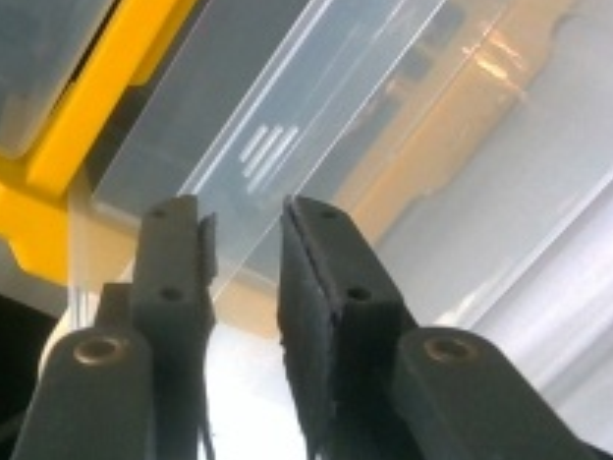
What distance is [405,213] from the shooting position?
221 millimetres

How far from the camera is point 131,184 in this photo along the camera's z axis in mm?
193

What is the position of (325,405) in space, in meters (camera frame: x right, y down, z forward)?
(0.002, 0.020, 0.076)

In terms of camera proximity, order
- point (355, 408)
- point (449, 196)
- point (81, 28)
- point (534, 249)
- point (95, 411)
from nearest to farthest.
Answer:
point (95, 411), point (355, 408), point (81, 28), point (534, 249), point (449, 196)

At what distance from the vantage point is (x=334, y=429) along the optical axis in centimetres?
7.8

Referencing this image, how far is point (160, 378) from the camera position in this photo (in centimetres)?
7.1

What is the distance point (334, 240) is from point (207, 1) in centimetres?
11.8

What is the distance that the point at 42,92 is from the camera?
0.173 metres

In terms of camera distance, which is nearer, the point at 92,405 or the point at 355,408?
the point at 92,405

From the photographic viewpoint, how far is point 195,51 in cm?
18.5

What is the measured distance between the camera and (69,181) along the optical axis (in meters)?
0.181

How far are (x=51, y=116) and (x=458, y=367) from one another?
0.151 meters

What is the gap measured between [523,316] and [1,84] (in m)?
0.158

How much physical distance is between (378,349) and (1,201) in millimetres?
135

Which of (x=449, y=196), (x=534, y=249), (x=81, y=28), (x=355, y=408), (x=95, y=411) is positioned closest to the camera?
(x=95, y=411)

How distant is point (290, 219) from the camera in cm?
9.1

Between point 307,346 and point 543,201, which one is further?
point 543,201

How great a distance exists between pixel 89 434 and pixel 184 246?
0.109 feet

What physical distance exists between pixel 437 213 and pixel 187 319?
0.157 meters

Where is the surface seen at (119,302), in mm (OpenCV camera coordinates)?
(-25, 10, 83)

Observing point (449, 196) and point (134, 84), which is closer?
point (134, 84)

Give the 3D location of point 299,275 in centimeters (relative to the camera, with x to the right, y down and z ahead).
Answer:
(-0.1, 0.6, 8.5)

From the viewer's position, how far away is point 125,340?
65 millimetres
